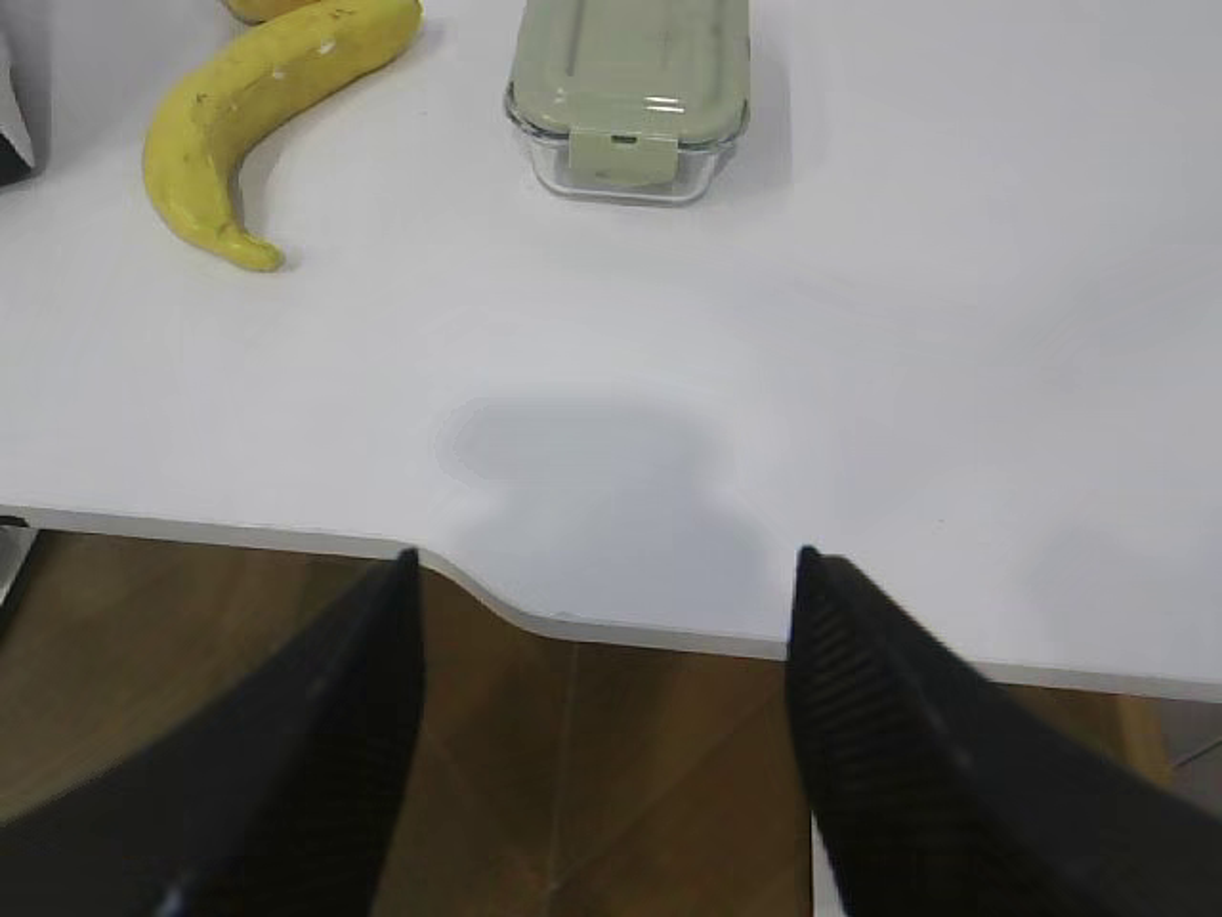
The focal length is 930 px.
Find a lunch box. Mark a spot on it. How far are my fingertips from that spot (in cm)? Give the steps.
Where the fingertips would meet: pixel (606, 619), depth ≈ 12.1 cm
Lunch box: pixel (631, 86), depth ≈ 39.9 cm
Forward = object depth − fingertip depth = 39.9 − 12.1 = 27.8 cm
Right of the fingertips ≈ 0.8 cm
Down from the fingertips ≈ -16.8 cm
Straight-line distance = √(forward² + right² + down²) = √(27.8² + 0.8² + (-16.8)²) = 32.5 cm
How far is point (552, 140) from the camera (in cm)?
39.8
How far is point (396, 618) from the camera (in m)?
0.106
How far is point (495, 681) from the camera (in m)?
1.127
